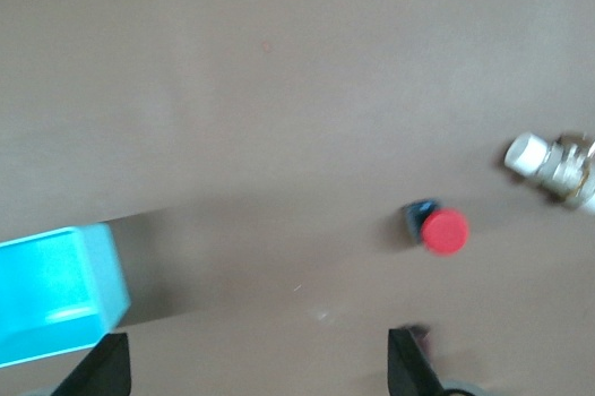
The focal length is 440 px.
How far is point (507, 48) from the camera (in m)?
0.427
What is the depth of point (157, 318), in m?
0.454
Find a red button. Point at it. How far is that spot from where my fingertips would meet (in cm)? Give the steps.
Where the fingertips would meet: pixel (261, 341), depth ≈ 16.4 cm
Red button: pixel (445, 232), depth ≈ 36.5 cm
Ahead = object depth - fingertip depth = 36.5 - 16.4 = 20.1 cm
Right of the fingertips ≈ 14.1 cm
Down from the fingertips ≈ -1.5 cm
Distance = √(ahead² + right² + down²) = √(20.1² + 14.1² + (-1.5)²) = 24.6 cm
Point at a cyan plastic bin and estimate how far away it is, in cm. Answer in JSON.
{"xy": [40, 295], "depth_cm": 45.3}
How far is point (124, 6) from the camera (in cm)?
43.2
